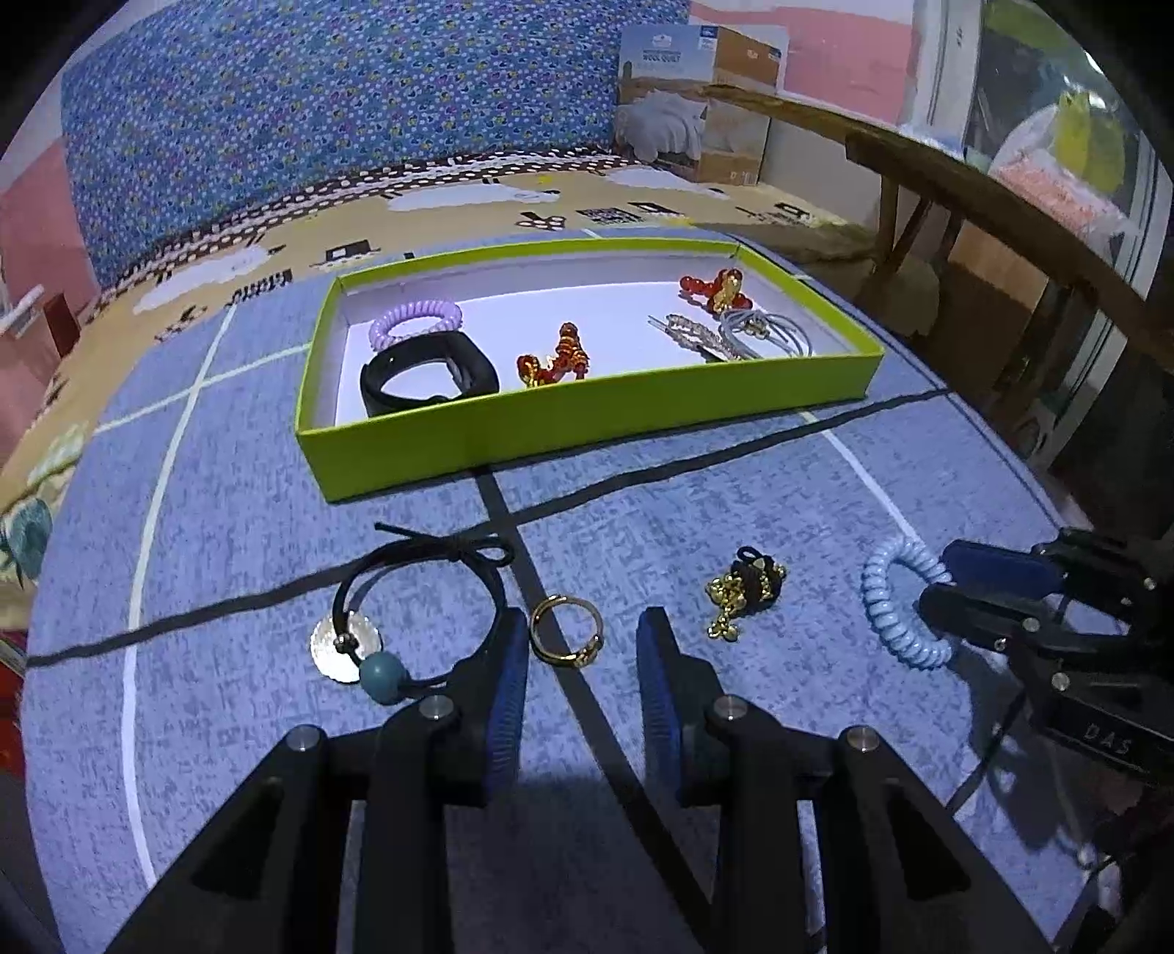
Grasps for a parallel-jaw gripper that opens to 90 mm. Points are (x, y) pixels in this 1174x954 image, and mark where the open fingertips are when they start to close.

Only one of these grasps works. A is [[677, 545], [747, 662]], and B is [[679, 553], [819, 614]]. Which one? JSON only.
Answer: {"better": "B", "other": "slips"}

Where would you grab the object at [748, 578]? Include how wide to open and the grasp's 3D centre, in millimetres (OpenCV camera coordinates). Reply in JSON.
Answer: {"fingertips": [[697, 556], [802, 613]], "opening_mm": 40, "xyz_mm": [54, 26, 135]}

